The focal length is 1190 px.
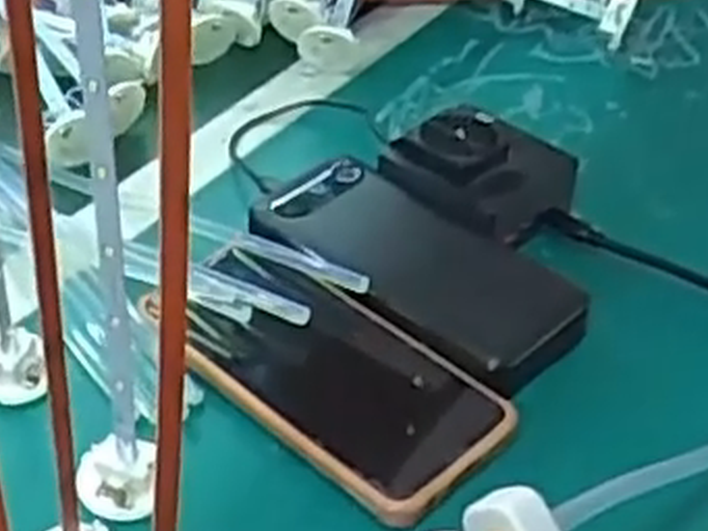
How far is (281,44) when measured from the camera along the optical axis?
0.724 meters

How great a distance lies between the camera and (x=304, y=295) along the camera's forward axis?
53.7cm

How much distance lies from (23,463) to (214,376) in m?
0.092

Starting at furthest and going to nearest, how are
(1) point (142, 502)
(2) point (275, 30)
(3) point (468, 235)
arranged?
1. (2) point (275, 30)
2. (3) point (468, 235)
3. (1) point (142, 502)

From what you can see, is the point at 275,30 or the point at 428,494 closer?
the point at 428,494

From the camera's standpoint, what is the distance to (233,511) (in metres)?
0.477

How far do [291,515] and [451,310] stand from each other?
120mm

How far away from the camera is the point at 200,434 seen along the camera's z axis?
0.505m

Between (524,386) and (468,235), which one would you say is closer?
(524,386)

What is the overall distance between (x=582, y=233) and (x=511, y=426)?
0.145 meters

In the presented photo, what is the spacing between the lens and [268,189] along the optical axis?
61.0 centimetres

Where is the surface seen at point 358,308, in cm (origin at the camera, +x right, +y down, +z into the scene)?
(0.1, 1.9, 53.6)

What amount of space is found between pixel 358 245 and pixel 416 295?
38mm

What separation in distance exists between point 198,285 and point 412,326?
9.8 cm

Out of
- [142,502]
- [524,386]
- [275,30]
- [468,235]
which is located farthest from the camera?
[275,30]

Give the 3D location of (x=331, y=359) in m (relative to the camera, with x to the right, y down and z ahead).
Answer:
(-0.010, 0.041, 0.527)

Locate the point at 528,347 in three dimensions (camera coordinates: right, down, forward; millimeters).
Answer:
(74, 35, 528)

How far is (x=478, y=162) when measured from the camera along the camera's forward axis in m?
0.586

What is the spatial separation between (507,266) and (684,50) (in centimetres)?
25.9

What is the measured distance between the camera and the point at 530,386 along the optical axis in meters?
0.523

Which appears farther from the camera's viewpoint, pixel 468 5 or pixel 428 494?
pixel 468 5

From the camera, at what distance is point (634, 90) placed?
0.715 metres

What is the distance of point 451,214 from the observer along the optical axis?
582 millimetres
